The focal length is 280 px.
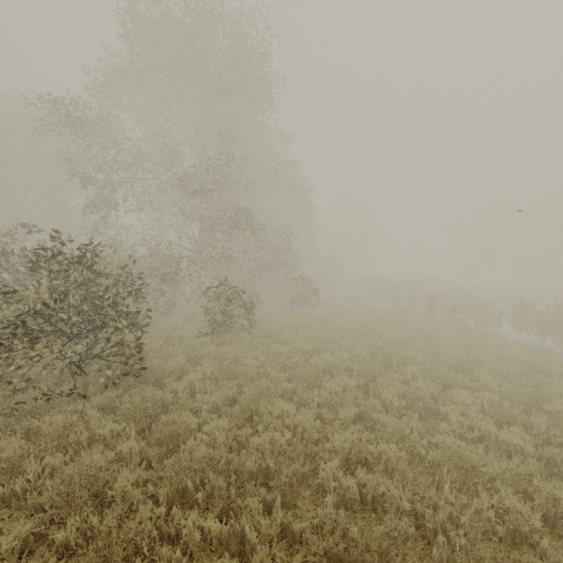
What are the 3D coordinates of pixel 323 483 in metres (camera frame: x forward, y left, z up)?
(3.88, -0.58, -2.79)

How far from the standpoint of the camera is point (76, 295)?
258 inches

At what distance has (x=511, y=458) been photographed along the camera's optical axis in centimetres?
504

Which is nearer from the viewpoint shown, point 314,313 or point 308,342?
point 308,342

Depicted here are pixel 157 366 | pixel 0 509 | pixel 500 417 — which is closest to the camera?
pixel 0 509

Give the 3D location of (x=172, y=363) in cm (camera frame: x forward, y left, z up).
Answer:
(753, 291, -220)

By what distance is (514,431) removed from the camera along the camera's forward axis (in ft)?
15.9

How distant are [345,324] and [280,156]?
46.5 feet

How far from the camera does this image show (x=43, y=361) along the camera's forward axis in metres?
7.39

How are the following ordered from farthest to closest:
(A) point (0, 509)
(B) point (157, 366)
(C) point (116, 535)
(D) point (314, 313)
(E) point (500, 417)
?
(D) point (314, 313) > (B) point (157, 366) > (E) point (500, 417) > (A) point (0, 509) > (C) point (116, 535)

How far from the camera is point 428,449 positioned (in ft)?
16.2

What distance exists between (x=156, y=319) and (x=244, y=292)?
18.0 feet

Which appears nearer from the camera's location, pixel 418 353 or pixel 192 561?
pixel 192 561

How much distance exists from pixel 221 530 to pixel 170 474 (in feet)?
3.50

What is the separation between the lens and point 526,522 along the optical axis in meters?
3.54

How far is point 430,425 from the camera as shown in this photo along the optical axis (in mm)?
6020

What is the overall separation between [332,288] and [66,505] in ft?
94.5

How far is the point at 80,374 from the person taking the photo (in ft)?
23.9

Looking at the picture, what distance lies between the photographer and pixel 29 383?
657cm

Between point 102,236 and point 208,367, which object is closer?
point 208,367

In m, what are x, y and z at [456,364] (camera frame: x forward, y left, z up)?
(8.30, -5.15, -2.45)
